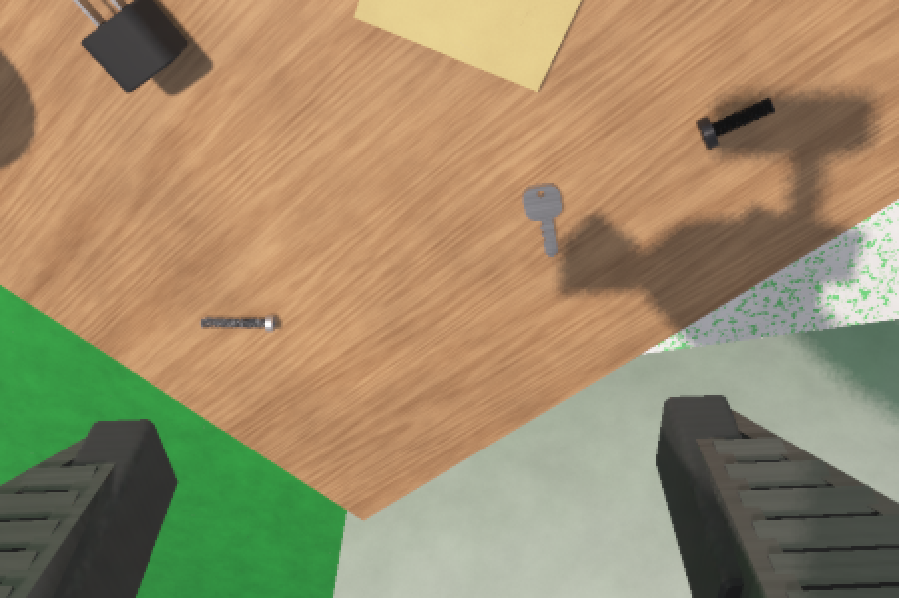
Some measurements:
Q: Say whether the arm needs to shift left or right to align with the bolt located at (240, 323).
A: Left, that's it.
Q: left/right distance from the fingertips to the bolt located at (732, 122)
A: About 13.1 centimetres right.
Q: Could you tell me how far to the left or right the plug located at (130, 36) is from the fingers?
A: Should be 12.6 centimetres left.
